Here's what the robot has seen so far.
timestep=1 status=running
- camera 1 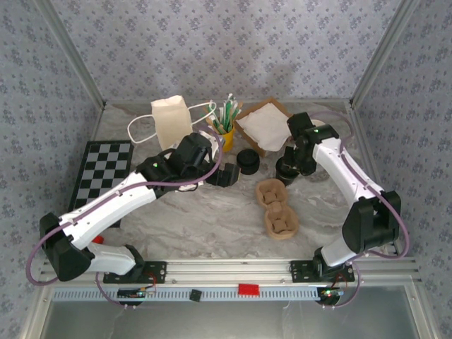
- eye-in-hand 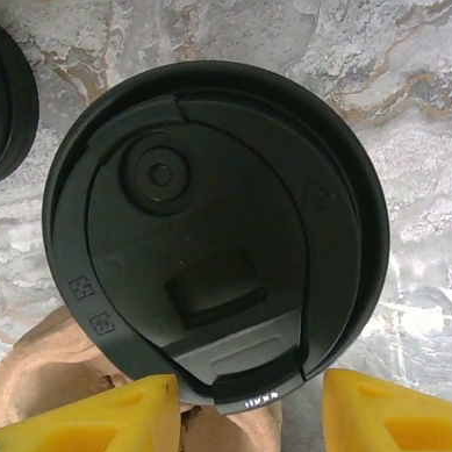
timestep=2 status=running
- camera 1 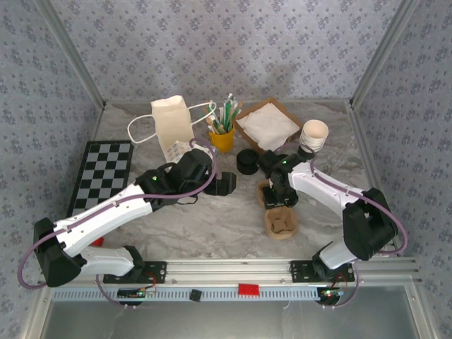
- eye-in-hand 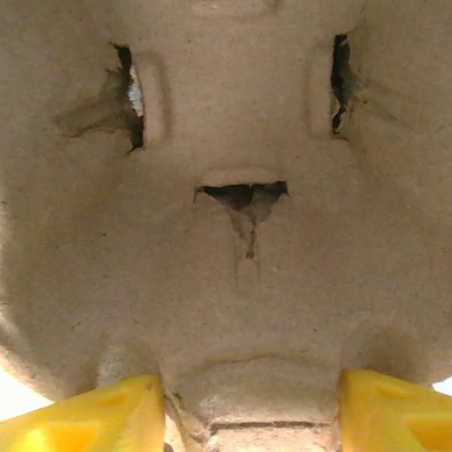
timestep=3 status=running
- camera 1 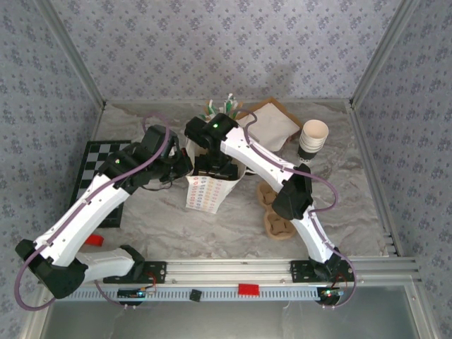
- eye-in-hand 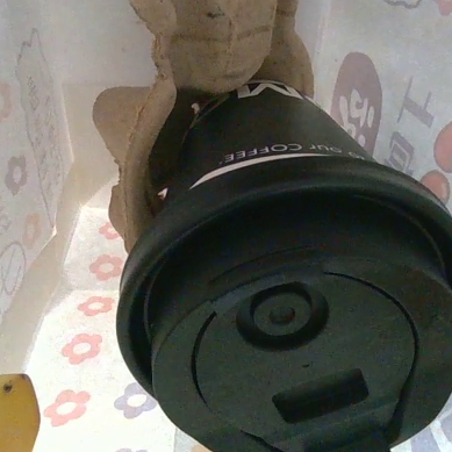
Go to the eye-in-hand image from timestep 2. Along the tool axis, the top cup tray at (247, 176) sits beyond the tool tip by 3.3 centimeters.
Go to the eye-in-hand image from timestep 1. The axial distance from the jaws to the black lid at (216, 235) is 2.1 centimeters.
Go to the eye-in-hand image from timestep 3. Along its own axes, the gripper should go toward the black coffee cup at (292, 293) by 0.8 centimeters right and 2.0 centimeters up.
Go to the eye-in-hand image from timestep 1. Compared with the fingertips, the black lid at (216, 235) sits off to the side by 0.8 centimeters left.
